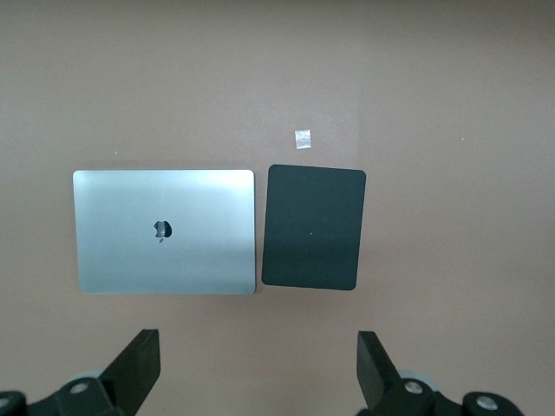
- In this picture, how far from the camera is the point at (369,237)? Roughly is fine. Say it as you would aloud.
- Twenty-three inches.
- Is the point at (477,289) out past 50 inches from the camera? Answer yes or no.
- No.
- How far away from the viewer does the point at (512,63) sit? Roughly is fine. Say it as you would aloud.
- Twenty-one inches.
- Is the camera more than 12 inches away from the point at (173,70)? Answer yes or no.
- Yes.
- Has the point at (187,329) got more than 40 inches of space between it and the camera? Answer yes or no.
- No.
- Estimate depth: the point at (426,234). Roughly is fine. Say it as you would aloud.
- Twenty-three inches.
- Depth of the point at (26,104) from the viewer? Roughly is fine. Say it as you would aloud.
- Twenty-two inches.
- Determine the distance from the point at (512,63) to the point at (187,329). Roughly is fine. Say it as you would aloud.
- Twenty-eight inches.
